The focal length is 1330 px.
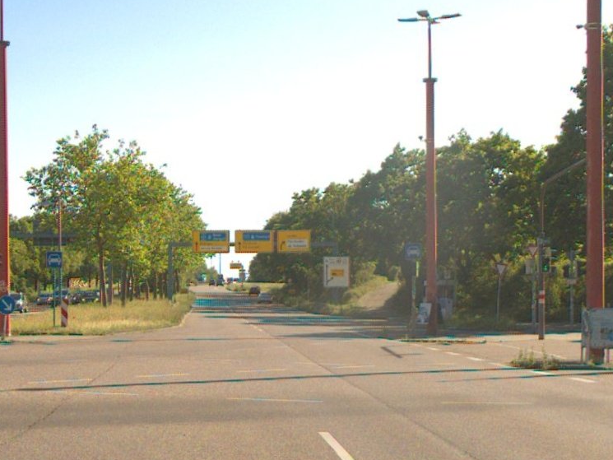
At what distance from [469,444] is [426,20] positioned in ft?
142

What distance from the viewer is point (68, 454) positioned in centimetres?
1280

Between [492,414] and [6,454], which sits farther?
[492,414]

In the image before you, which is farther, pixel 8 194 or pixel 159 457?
pixel 8 194

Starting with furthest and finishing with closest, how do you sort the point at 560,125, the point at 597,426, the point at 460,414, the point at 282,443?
1. the point at 560,125
2. the point at 460,414
3. the point at 597,426
4. the point at 282,443

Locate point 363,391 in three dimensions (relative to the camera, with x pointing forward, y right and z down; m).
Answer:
(21.75, 0.92, 2.51)

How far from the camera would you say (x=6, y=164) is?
4737 cm

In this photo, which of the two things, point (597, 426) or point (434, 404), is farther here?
point (434, 404)

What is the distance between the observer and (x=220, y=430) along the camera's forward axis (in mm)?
15333

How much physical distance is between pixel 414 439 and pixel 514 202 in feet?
209

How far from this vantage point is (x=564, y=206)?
6931 centimetres

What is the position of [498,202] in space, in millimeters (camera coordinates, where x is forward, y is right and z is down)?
(75367, 10638, -1436)

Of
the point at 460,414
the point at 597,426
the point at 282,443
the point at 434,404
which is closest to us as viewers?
the point at 282,443

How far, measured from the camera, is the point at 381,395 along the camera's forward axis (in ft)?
68.5

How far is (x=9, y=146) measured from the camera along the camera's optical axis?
4743 centimetres

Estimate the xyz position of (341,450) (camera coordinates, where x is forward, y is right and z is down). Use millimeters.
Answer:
(13662, 356, 2160)

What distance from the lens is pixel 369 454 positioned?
13.2 metres

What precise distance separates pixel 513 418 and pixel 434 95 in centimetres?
3943

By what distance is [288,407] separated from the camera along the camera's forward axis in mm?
18482

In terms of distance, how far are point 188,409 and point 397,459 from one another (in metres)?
5.51

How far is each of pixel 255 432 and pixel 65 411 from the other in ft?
11.4

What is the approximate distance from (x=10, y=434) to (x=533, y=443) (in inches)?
226

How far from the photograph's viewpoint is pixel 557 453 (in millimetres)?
13624
